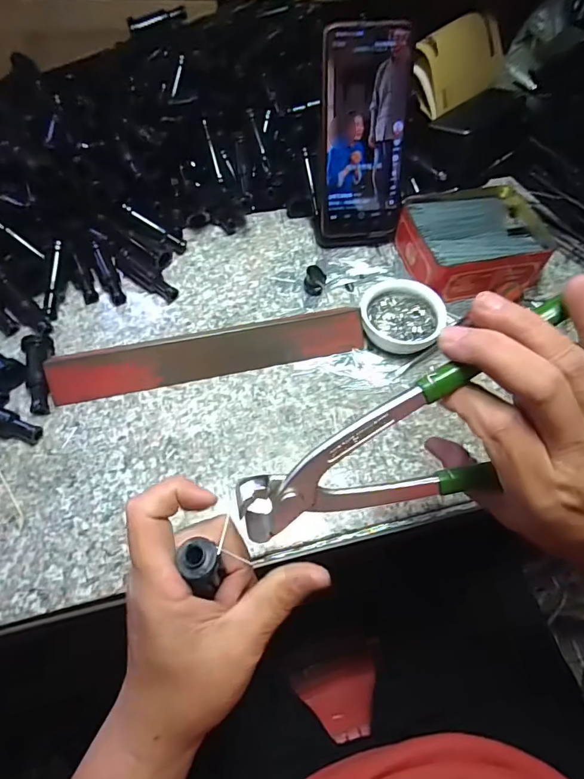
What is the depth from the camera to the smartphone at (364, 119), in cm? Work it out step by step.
Edges: (368, 21), (360, 243)
True span parallel to the image plane: about 20.1 cm
Apparent span = sqrt((368 - 360)^2 + (243 - 21)^2) = 222 px
Focal length: about 460 px
Distance = focal length * true span / apparent span = 460 * 20.1 / 222 = 41.6 cm
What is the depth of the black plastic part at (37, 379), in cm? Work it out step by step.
Edges: (37, 334), (37, 415)
True span parallel to the image plane: about 6.6 cm
Apparent span = 415 - 334 = 81 px
Distance = focal length * true span / apparent span = 460 * 6.6 / 81 = 37.5 cm
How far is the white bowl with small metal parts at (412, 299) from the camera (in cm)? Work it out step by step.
Edges: (360, 316), (447, 316)
True span parallel to the image plane: about 7.8 cm
Apparent span = 447 - 360 = 87 px
Distance = focal length * true span / apparent span = 460 * 7.8 / 87 = 41.2 cm
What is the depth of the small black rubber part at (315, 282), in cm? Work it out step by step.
Edges: (315, 264), (315, 296)
True span parallel to the image plane: about 3.0 cm
Apparent span = 296 - 264 = 32 px
Distance = focal length * true span / apparent span = 460 * 3.0 / 32 = 43.1 cm
